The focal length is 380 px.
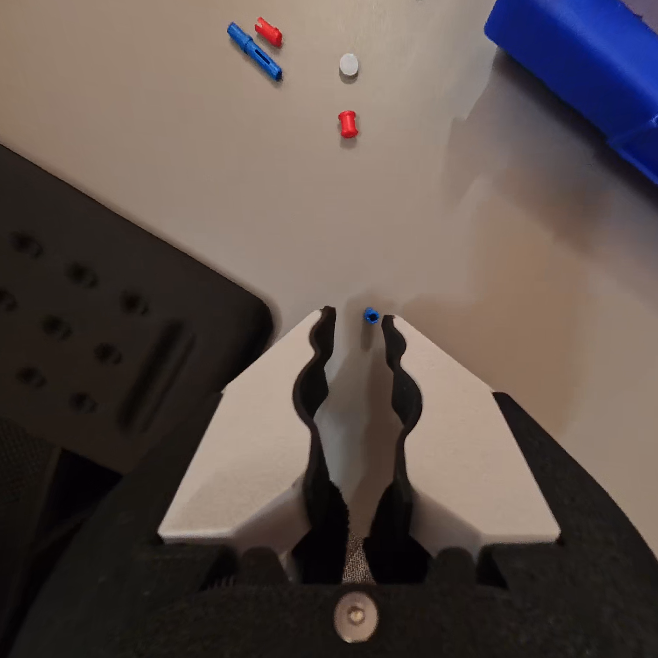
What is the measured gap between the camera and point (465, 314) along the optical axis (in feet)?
0.575

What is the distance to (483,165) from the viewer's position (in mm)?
167

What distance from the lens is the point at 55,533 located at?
0.226m

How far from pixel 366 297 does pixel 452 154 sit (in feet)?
0.238

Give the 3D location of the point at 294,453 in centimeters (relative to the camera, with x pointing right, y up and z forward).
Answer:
(-0.6, -2.6, 7.7)

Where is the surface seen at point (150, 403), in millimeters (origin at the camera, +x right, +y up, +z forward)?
(-73, -32, 164)

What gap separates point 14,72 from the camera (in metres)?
0.169

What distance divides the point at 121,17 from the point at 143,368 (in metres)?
0.137

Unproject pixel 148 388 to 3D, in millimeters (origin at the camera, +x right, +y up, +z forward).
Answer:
(-73, -26, 163)

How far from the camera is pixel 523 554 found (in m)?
0.055

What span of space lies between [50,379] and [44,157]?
91 mm

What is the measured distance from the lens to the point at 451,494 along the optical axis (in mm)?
66

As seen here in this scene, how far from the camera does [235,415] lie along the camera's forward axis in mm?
89

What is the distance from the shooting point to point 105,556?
0.061m

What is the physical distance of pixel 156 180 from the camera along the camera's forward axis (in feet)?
0.566
